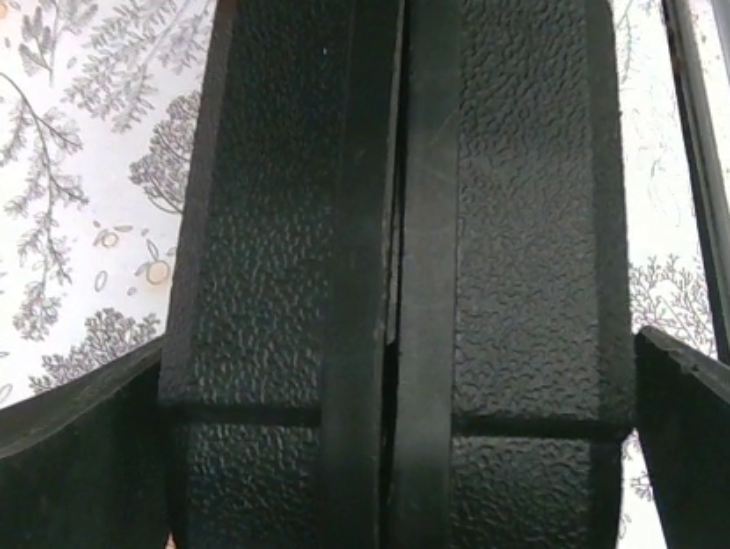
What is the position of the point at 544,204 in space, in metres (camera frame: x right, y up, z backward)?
(0.025, 0.010, -0.094)

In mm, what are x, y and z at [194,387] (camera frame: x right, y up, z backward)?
(-22, -15, -93)

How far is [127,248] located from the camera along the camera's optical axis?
0.885 feet

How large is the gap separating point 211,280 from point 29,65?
0.868 feet

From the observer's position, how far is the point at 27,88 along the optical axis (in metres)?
0.306

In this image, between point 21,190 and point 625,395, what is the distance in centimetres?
26.9

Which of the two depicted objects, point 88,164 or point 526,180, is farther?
point 88,164

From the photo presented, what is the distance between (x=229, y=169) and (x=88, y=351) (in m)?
0.181

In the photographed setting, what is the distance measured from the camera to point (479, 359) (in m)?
0.088

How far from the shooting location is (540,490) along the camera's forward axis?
0.284 feet

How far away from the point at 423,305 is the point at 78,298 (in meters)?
0.210

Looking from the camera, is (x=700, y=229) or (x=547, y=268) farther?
(x=700, y=229)

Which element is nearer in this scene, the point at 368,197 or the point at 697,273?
the point at 368,197

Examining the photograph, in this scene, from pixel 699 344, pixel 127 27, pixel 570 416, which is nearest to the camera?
pixel 570 416

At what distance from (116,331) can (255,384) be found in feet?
0.600

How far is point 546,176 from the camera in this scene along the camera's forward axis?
95 mm

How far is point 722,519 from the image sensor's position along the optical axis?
0.099 meters

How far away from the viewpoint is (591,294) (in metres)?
0.090

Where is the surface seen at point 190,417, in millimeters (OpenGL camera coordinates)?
(-23, -19, -93)

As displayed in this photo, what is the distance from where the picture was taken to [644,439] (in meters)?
0.136

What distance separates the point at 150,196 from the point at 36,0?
126 mm

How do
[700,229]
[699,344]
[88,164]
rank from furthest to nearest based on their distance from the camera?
[88,164] > [700,229] > [699,344]

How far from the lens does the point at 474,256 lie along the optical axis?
3.62 inches
